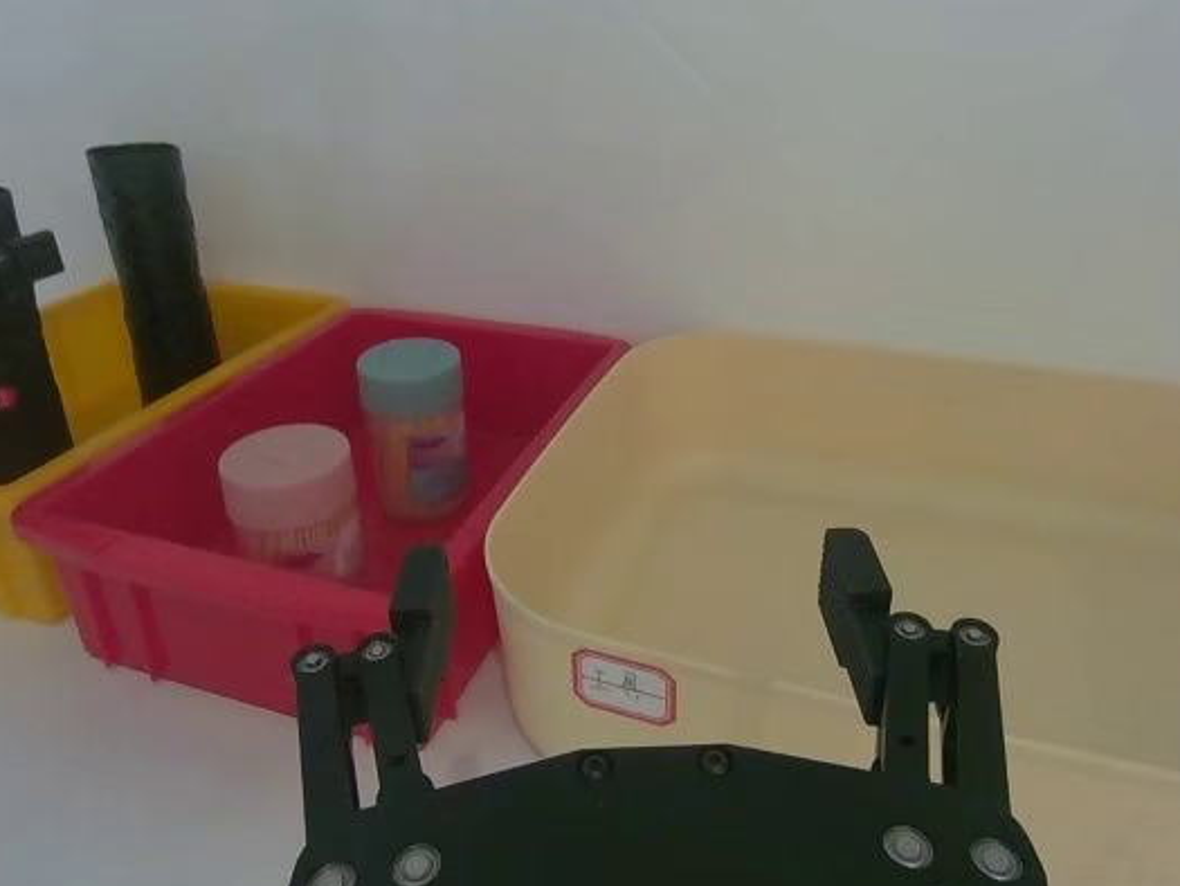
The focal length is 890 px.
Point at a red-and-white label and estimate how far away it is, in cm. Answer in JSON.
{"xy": [614, 684], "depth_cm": 25.9}
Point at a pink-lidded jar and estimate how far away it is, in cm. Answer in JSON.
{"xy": [291, 482], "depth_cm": 32.5}
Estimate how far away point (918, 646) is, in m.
0.145
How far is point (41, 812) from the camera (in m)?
0.294
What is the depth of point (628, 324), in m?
0.493
